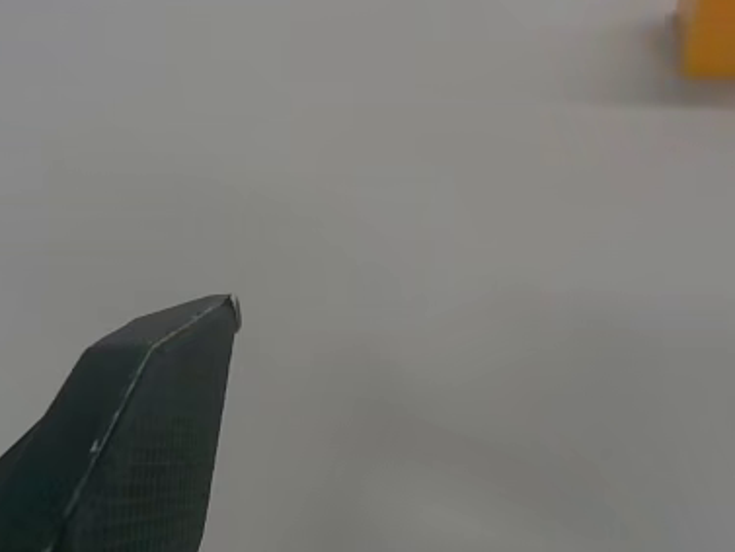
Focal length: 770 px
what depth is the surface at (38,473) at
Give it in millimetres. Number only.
62

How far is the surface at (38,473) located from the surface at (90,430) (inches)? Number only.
0.2

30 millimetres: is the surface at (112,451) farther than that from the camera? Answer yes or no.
Yes

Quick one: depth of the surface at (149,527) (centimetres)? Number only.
7.0

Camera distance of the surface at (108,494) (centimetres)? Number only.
6.3

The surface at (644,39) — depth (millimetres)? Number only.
189

